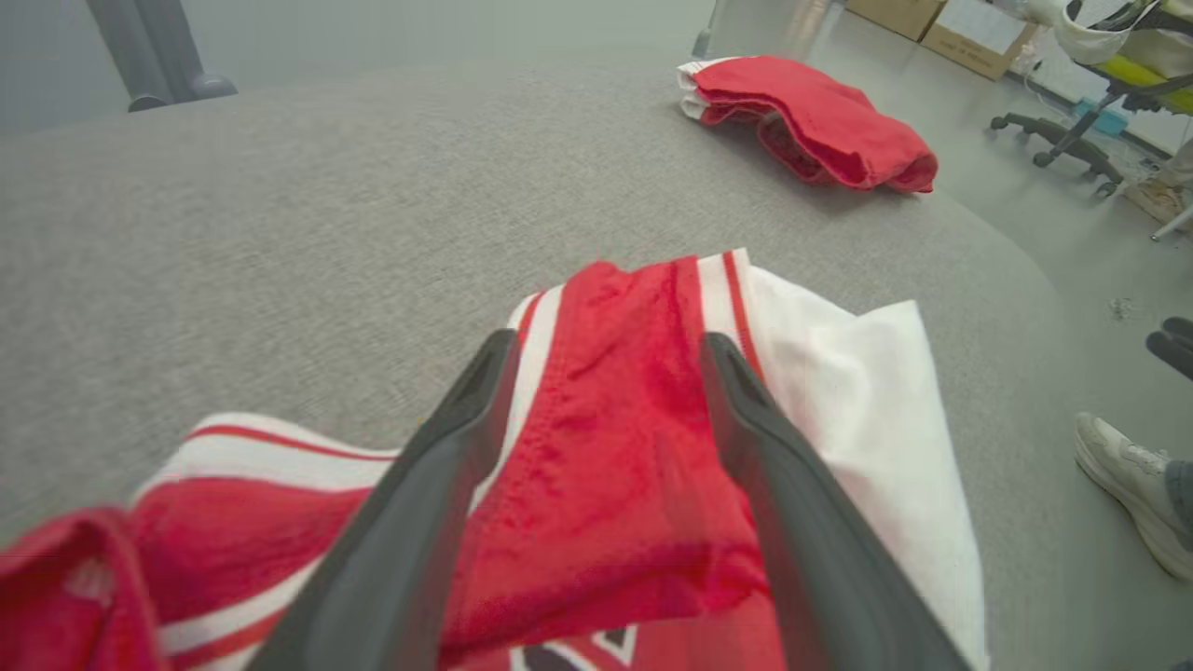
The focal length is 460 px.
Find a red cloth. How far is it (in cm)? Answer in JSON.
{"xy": [839, 143], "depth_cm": 27.0}
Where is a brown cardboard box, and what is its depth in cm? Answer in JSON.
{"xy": [963, 49], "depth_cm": 238.7}
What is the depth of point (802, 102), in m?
0.278
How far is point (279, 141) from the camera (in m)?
0.210
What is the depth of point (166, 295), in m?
0.138
